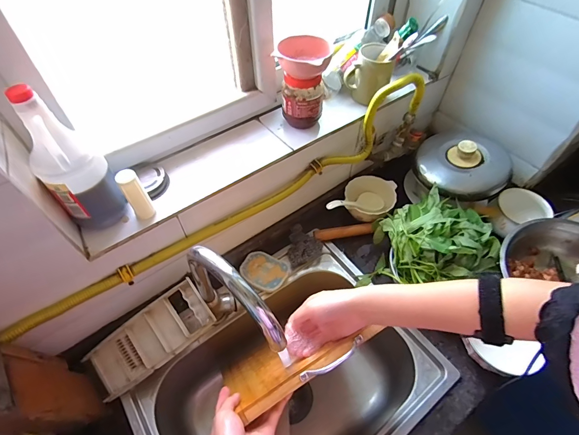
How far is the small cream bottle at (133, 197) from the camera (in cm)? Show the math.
Edge pixels: (121, 170), (149, 218)
Real span ~ 8.8 cm
Apparent span = sqrt((149 - 121)**2 + (218 - 170)**2) = 56 px
Focal length ~ 330 px
Depth = focal length * real span / apparent span = 330 * 8.8 / 56 = 51.9 cm
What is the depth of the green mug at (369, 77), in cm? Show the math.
Edge pixels: (385, 44), (345, 86)
Real span ~ 12.7 cm
Apparent span = sqrt((385 - 345)**2 + (86 - 44)**2) = 58 px
Depth = focal length * real span / apparent span = 330 * 12.7 / 58 = 72.3 cm
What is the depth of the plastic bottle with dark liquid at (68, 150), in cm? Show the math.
Edge pixels: (4, 90), (117, 222)
Real span ~ 24.7 cm
Apparent span = sqrt((117 - 4)**2 + (222 - 90)**2) = 174 px
Depth = focal length * real span / apparent span = 330 * 24.7 / 174 = 46.8 cm
